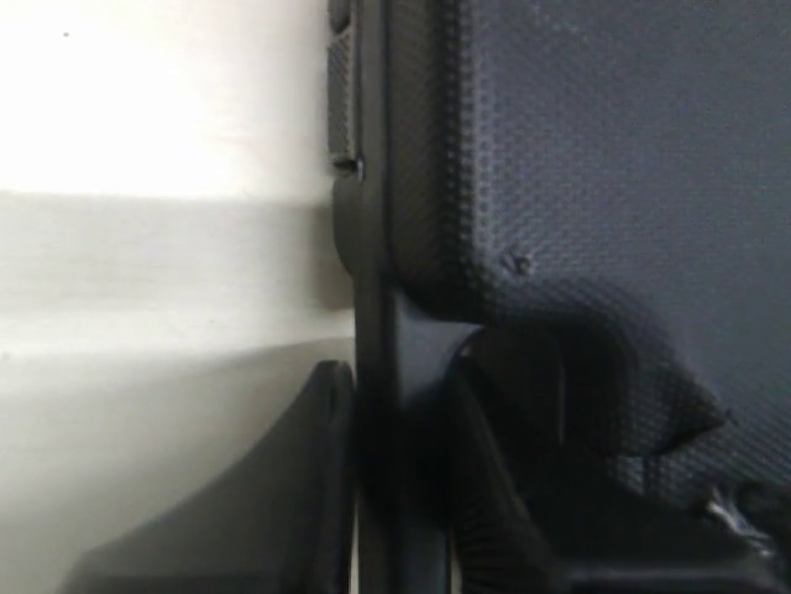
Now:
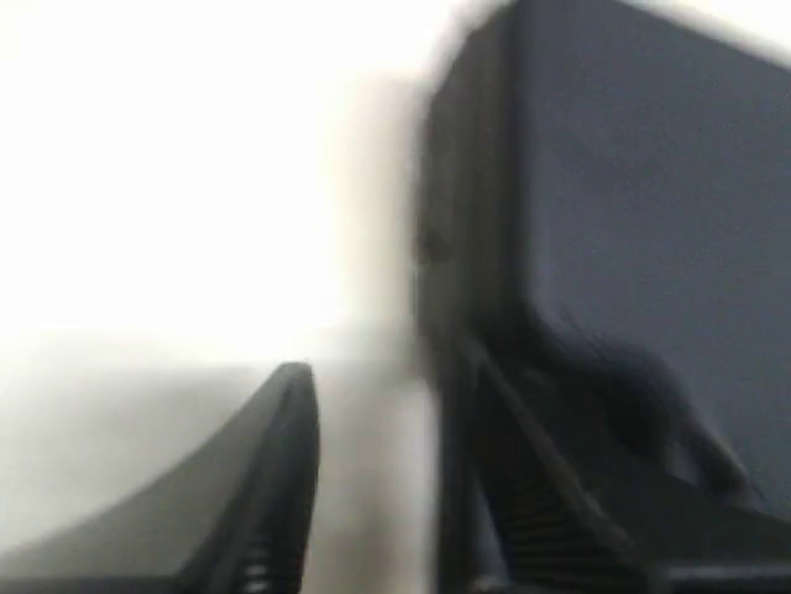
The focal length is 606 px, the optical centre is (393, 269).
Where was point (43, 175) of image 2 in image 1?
out of view
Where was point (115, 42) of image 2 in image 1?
out of view
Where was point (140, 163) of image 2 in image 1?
out of view
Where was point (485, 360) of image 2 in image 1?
on the gripper
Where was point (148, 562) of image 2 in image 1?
on the gripper
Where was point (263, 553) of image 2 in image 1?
on the gripper
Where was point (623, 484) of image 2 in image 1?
on the gripper
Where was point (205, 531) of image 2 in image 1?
on the gripper
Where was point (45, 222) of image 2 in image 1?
out of view
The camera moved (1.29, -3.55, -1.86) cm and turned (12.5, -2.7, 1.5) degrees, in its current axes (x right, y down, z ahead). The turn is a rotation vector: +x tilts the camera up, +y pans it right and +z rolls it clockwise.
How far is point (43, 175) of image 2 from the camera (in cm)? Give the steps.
Match in image 1: out of view, so can't triangulate
Depth ≈ 15.6 cm
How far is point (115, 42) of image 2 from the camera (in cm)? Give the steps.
Match in image 1: out of view, so can't triangulate
Depth ≈ 16.7 cm
